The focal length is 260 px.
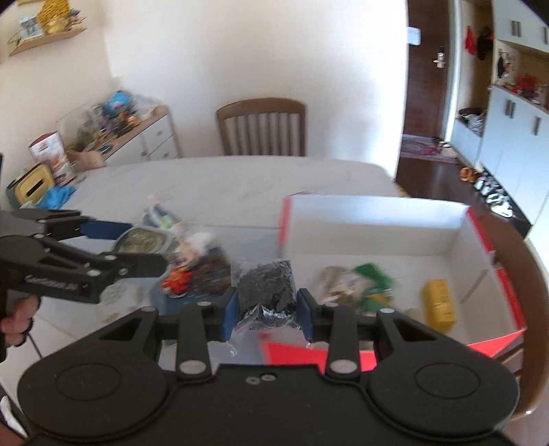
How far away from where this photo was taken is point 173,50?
1013 millimetres

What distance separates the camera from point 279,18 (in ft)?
2.866

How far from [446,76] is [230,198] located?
301.9 centimetres

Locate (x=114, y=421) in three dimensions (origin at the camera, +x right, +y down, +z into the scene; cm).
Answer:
(-3.0, 3.7, 3.3)

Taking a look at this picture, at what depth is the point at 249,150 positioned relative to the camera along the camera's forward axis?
51.63 inches

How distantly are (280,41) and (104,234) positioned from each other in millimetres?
1196

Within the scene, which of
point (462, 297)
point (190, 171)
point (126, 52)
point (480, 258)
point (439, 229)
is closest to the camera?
point (480, 258)

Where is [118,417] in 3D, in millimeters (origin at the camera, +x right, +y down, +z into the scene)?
(-30, 36, 34)

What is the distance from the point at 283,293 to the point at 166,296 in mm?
298

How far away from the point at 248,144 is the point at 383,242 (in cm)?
108.2

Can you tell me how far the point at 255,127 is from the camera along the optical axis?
1.232 meters

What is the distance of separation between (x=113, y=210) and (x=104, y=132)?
81.9 cm

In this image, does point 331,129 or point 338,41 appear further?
point 331,129

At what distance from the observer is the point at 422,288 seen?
316mm

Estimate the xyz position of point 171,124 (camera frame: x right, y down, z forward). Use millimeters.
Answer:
(-567, -634, 1309)

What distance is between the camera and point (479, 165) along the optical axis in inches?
70.30

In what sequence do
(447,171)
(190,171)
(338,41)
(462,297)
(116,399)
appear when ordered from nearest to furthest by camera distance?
(116,399), (462,297), (190,171), (338,41), (447,171)

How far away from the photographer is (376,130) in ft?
3.909

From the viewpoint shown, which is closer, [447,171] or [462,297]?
[462,297]

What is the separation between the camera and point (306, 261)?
1.291 ft

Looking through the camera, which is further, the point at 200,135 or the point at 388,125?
the point at 200,135

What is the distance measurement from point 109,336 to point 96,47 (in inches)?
65.37

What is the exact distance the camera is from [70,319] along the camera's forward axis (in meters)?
0.334
